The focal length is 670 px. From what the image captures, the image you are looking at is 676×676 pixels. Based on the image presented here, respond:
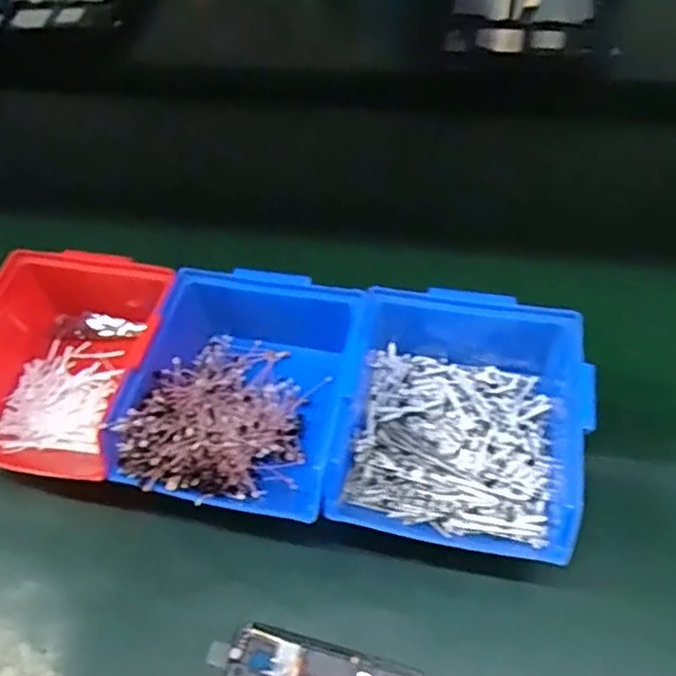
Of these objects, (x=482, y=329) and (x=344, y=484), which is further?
(x=482, y=329)

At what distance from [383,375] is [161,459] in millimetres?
143

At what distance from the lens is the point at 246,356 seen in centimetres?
44.5

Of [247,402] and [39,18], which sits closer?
[247,402]

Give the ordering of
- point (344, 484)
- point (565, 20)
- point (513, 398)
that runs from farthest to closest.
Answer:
point (565, 20) → point (513, 398) → point (344, 484)

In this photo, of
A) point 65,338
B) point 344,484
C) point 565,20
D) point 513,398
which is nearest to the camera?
point 344,484

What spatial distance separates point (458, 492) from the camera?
371mm

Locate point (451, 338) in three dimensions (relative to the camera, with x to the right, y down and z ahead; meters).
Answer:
(0.073, 0.001, 0.440)

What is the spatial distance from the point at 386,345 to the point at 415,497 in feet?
0.35

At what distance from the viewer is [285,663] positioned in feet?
1.07

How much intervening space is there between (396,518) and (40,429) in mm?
232

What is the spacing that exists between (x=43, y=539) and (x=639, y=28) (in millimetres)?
953

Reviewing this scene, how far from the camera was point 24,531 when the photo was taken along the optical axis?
39.8cm

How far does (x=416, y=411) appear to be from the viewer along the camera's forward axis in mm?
401

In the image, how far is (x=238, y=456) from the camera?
381 millimetres

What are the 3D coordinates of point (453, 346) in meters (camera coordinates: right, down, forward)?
(0.075, 0.006, 0.440)

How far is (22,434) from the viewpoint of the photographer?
423 mm

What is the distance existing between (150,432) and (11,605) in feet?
0.42

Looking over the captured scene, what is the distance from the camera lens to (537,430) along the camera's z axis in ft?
1.28

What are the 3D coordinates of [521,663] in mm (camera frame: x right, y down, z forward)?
(94, 168, 356)

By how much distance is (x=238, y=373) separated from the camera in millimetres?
437

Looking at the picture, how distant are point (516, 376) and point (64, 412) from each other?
290 millimetres

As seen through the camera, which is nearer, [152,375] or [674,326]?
[152,375]
